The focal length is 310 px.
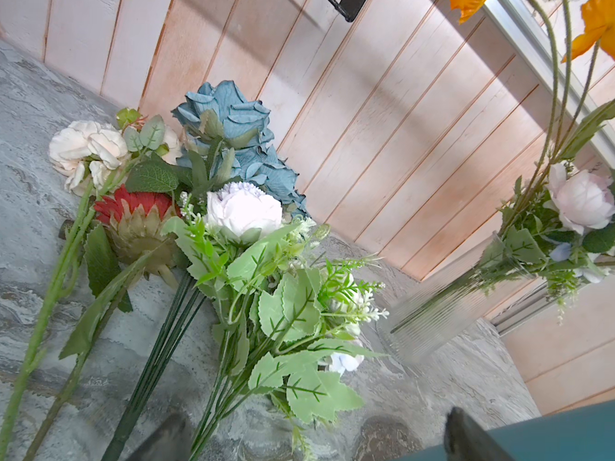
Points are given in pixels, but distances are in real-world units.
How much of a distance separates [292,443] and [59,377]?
186mm

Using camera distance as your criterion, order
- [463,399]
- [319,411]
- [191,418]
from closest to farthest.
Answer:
1. [191,418]
2. [319,411]
3. [463,399]

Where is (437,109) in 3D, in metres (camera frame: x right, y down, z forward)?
(0.208, -0.179, 0.501)

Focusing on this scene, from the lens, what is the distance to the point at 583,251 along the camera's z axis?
30.0 cm

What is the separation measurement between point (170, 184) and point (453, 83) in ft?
1.44

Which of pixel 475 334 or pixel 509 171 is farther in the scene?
pixel 475 334

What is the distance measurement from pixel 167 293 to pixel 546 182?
39.7cm

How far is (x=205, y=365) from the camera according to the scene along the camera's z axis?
270mm

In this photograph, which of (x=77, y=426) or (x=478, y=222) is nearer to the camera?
(x=77, y=426)

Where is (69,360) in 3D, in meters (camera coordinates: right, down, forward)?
(-0.168, 0.086, 0.219)

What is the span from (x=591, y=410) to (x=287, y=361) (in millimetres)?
195

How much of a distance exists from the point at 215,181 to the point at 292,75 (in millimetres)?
241

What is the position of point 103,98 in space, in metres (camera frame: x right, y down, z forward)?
(-0.272, -0.163, 0.433)

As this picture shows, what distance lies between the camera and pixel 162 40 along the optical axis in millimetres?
435

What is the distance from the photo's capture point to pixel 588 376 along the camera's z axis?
0.61m

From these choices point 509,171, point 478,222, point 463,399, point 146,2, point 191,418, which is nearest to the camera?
point 191,418

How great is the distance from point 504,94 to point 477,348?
44.3 centimetres

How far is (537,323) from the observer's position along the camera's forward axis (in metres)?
0.73

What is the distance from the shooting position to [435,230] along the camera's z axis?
634 millimetres

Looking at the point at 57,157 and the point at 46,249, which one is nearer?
the point at 46,249

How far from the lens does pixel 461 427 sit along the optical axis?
0.260 ft

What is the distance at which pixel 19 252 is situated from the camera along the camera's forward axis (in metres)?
0.25

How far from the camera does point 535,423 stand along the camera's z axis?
7.80 inches
